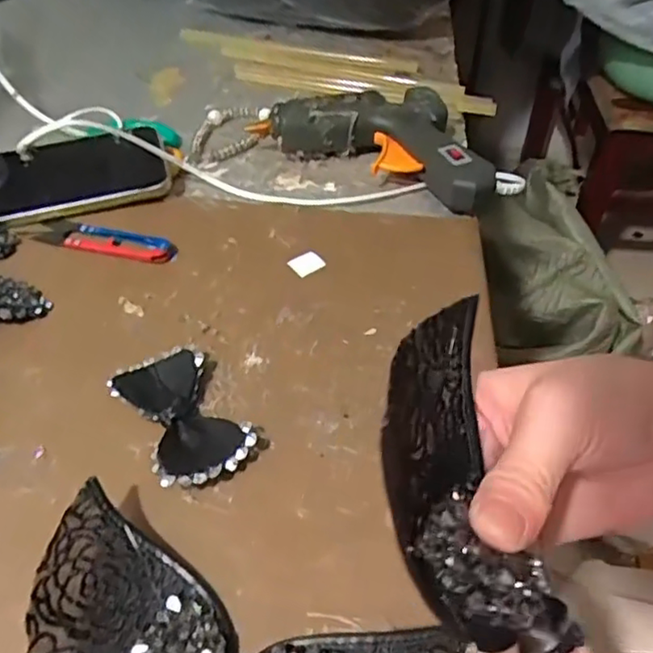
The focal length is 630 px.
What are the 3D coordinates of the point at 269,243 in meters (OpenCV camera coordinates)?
(-0.043, -0.064, 0.491)

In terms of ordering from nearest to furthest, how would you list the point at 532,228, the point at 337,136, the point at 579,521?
the point at 579,521 → the point at 337,136 → the point at 532,228

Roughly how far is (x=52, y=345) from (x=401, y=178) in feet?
0.99

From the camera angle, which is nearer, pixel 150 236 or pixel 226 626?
pixel 226 626

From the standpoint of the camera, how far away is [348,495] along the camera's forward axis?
1.136 feet

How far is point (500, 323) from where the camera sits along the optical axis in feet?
3.61

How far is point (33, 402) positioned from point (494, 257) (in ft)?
2.90

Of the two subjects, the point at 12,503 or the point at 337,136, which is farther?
the point at 337,136

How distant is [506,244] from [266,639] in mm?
934

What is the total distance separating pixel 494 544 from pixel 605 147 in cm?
111.1

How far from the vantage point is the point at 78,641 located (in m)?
0.29

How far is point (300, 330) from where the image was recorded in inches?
16.99

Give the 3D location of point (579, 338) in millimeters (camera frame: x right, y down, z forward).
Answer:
(443, 21, 1070)

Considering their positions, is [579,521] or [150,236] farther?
[150,236]

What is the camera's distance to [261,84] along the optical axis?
67.5 centimetres

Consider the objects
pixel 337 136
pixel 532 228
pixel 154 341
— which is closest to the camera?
pixel 154 341

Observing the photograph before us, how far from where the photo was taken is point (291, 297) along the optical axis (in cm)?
45.0

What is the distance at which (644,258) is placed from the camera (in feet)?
4.94

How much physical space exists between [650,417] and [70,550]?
0.855 feet

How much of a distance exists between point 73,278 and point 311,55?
0.40m

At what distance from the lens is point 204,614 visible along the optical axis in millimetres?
298

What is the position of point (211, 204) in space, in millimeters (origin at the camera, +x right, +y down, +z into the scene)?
(-94, -100, 527)

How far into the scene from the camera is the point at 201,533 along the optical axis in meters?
0.33
